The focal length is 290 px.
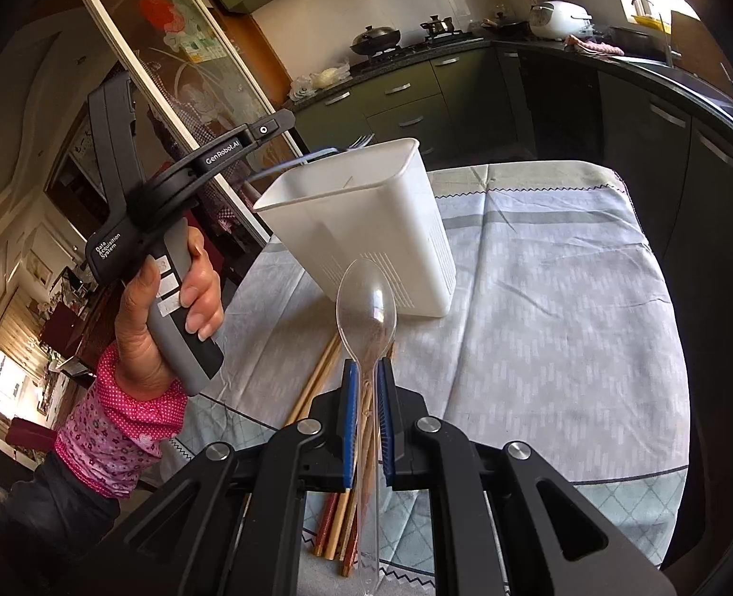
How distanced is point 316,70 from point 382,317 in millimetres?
2196

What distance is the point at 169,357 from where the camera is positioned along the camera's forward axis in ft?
0.54

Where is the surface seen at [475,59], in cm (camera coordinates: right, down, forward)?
(59.9, -129.9, 111.8)

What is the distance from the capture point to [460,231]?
1.111 feet

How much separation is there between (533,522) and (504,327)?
0.719ft

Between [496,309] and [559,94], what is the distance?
3.820ft

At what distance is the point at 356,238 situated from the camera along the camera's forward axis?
21.8cm

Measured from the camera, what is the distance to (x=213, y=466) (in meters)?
0.06

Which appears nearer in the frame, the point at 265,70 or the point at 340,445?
the point at 340,445

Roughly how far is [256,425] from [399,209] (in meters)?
0.27

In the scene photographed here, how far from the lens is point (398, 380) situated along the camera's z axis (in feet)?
0.84

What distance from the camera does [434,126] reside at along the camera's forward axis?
4.865 ft

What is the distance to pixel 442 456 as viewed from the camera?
65 millimetres

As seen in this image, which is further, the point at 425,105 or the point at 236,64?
the point at 425,105

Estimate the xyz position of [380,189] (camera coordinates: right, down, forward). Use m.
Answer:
(0.009, -0.065, 0.168)

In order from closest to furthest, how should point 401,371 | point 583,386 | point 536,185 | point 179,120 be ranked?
1. point 583,386
2. point 401,371
3. point 536,185
4. point 179,120

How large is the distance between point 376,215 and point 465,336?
13.8 centimetres

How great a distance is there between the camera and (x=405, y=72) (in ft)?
4.03

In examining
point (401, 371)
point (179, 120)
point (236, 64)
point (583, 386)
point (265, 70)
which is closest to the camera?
point (583, 386)

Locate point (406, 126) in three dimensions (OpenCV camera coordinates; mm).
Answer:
(236, -999, 1498)

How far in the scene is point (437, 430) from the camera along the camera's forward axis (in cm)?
7.5

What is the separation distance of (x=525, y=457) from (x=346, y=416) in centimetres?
5.5

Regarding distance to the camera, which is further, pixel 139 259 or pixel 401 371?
pixel 401 371
